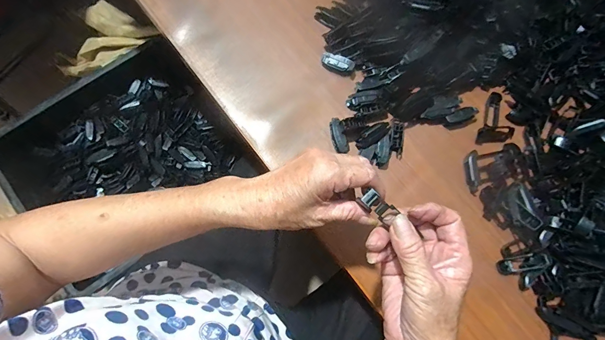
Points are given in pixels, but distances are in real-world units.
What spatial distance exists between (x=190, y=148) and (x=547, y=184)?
691 millimetres

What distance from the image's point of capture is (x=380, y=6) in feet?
1.49

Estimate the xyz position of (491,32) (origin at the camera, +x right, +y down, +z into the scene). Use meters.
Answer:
(0.265, -0.194, 0.448)

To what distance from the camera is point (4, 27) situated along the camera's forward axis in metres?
0.77

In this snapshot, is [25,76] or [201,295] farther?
[25,76]

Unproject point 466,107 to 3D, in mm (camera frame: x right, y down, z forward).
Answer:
(230, -88, 448)

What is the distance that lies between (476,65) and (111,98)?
2.609 feet

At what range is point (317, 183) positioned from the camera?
0.26 meters

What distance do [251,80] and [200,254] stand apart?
0.950 ft

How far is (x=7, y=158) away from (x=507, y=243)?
3.225 ft

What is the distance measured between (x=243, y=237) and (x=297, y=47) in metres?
0.31

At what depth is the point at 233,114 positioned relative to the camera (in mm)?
432

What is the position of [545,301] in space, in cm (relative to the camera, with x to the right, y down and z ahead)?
(29.9, 16.2, 39.3)

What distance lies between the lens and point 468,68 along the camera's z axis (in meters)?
0.44

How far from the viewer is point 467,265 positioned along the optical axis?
0.25 metres

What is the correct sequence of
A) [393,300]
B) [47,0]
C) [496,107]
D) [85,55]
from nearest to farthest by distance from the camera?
[393,300]
[496,107]
[47,0]
[85,55]

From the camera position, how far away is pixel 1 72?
0.81m

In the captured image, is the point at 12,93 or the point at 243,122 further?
the point at 12,93

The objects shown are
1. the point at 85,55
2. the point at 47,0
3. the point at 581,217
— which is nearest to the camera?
the point at 581,217

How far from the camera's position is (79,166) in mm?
750

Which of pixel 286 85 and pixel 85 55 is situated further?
pixel 85 55

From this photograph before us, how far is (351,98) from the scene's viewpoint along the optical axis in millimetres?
435

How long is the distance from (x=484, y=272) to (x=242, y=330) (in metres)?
0.30
